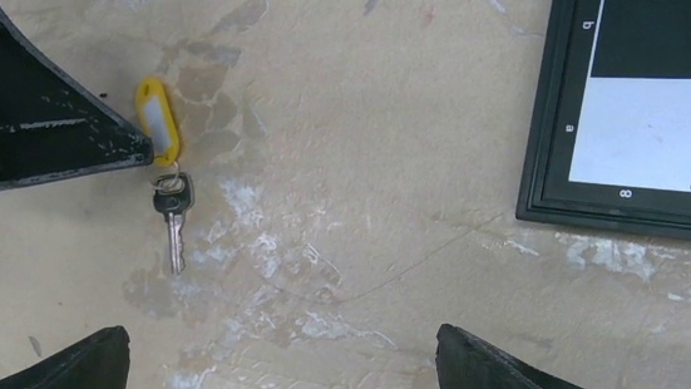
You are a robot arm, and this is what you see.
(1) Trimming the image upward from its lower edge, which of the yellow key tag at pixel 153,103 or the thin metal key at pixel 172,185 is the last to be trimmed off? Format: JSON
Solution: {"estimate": "the yellow key tag"}
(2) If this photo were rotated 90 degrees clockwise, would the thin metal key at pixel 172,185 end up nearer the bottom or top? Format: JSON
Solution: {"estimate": "top"}
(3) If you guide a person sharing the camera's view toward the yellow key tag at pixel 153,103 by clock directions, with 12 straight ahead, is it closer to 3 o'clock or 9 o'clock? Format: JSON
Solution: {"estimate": "9 o'clock"}
